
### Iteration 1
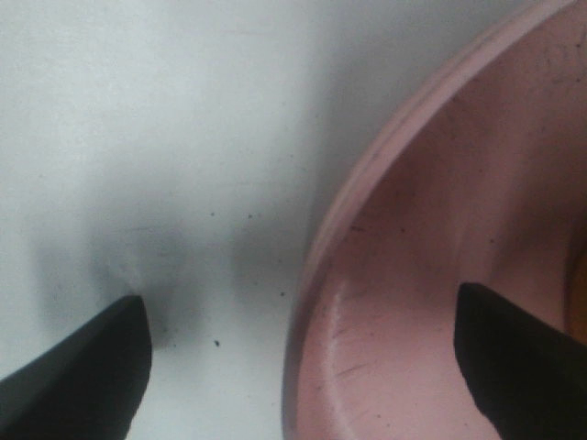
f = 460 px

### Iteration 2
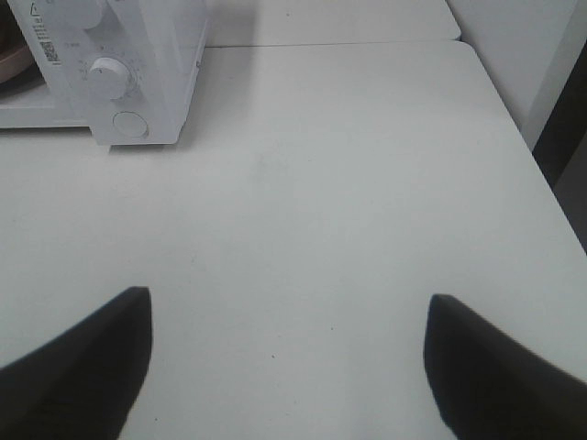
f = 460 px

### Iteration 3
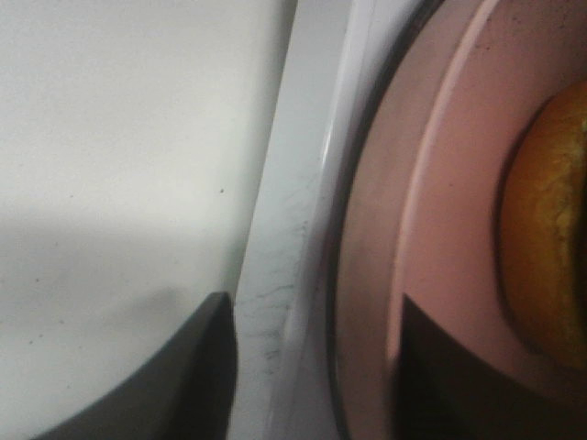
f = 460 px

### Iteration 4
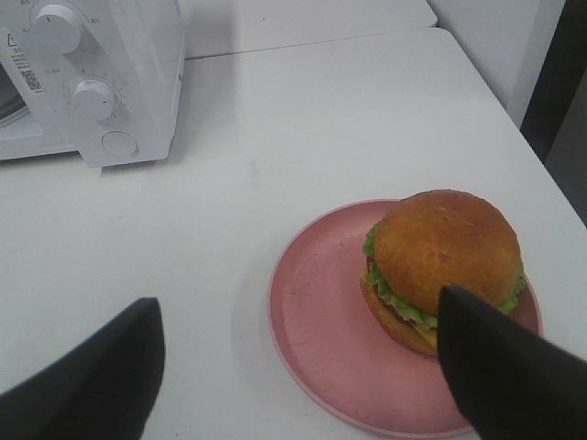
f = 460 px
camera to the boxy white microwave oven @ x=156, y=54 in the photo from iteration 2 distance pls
Maybe 45.2 cm.
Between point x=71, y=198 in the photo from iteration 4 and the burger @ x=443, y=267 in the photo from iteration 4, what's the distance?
The distance is about 41.2 cm.
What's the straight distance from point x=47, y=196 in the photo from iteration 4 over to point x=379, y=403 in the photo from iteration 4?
That's roughly 42.0 cm.
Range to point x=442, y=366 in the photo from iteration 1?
Looks like 13.7 cm.
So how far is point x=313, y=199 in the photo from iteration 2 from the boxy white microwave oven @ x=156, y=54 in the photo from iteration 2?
The distance is about 21.2 cm.
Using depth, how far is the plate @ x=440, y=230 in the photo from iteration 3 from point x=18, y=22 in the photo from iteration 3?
Just about 13.9 cm.
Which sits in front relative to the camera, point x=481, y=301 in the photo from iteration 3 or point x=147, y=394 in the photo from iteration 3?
The closer one is point x=147, y=394 in the photo from iteration 3.
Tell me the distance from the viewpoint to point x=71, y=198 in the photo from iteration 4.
That's 52.0 cm.
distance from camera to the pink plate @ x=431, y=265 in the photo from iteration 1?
The camera is 12.4 cm from the pink plate @ x=431, y=265 in the photo from iteration 1.
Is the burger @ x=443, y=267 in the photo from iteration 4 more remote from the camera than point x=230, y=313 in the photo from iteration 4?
nope
